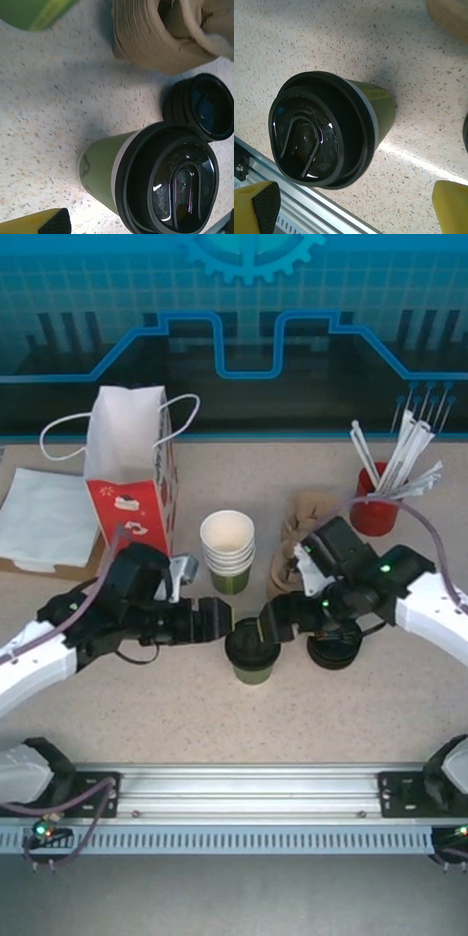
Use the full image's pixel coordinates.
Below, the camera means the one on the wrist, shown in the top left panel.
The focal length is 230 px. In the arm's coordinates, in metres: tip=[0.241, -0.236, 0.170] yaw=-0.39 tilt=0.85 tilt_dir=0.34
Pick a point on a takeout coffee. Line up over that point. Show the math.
Takeout coffee: at (158, 184)
Where the gripper would land: (44, 179)
Gap right in the image ≈ 0.035 m
Gap up in the image ≈ 0.008 m, after correcting for the viewing angle (in raw pixels, the point is below the landing spot)
Image right, in the arm's axes = (cos(yaw), sin(yaw)) = (cos(-0.39), sin(-0.39)) = (0.925, -0.380)
Image up, in the arm's axes = (-sin(yaw), cos(yaw)) = (0.380, 0.925)
Move = gap right · image right + gap up · image up = 0.035 · (0.925, -0.380) + 0.008 · (0.380, 0.925) = (0.035, -0.006) m
New position = tip + move = (0.241, -0.236) + (0.035, -0.006) = (0.276, -0.242) m
Length of the move = √(0.035² + (-0.006)²) = 0.036 m
Lined up already (within 0.02 m)? 0.036 ≥ 0.02, so no
